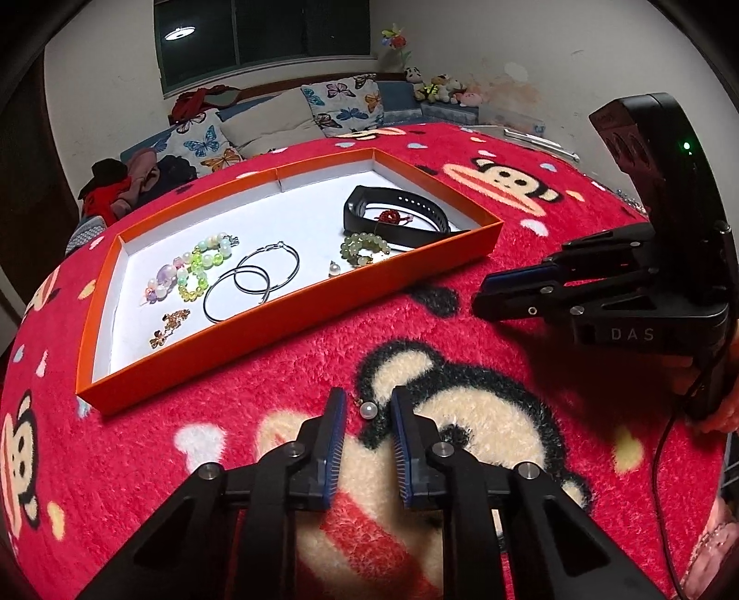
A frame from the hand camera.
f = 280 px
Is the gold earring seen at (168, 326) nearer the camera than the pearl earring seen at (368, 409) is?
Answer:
no
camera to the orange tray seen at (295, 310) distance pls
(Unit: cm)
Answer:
13.8 cm
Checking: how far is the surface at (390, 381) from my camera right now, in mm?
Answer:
135 mm
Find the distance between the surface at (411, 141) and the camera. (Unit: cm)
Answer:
39.8 cm
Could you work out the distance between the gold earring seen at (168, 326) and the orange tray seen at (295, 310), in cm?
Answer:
9.9 cm
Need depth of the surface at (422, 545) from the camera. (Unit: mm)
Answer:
85 mm
